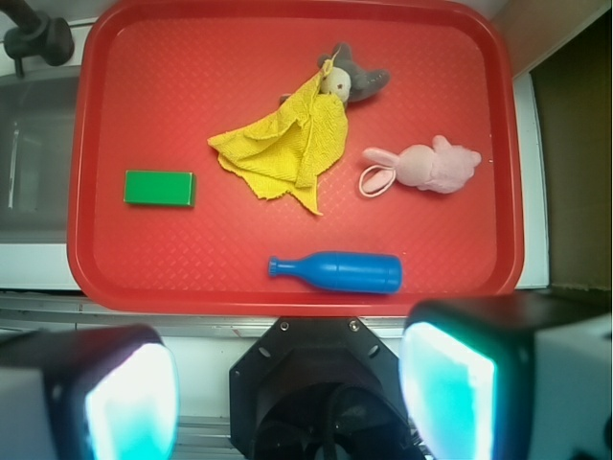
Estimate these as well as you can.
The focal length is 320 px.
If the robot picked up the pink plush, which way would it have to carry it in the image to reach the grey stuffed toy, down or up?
up
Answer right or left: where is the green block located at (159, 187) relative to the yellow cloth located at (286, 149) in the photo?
left
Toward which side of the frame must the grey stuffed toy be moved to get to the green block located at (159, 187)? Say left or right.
left
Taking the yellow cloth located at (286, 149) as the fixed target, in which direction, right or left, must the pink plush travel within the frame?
left
